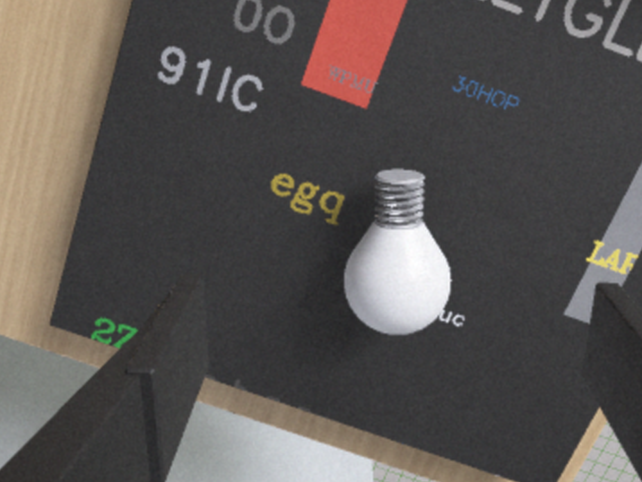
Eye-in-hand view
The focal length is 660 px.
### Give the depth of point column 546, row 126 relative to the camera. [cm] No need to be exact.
19 cm

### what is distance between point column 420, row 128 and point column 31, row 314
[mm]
159 mm

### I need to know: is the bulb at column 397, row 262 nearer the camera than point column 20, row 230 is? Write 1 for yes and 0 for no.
1

